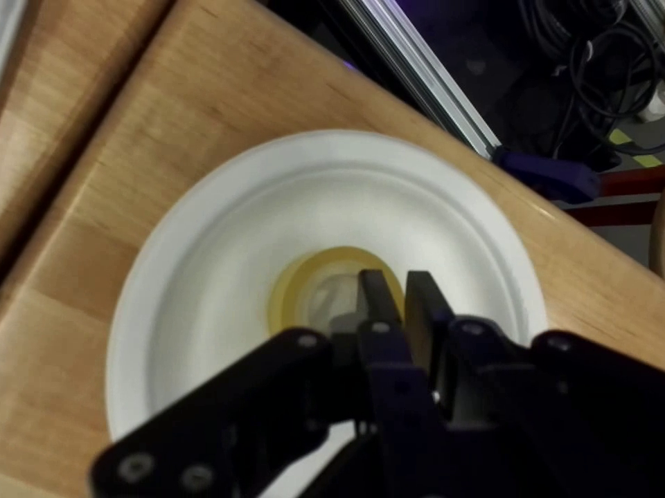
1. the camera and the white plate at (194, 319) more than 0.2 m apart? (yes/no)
no
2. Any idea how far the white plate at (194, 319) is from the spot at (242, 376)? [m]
Straight line: 0.061 m.
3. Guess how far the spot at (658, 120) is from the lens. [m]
It's about 1.783 m away.
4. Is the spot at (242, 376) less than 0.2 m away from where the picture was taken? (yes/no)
yes
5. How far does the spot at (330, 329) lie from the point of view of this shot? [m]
0.176 m, roughly.
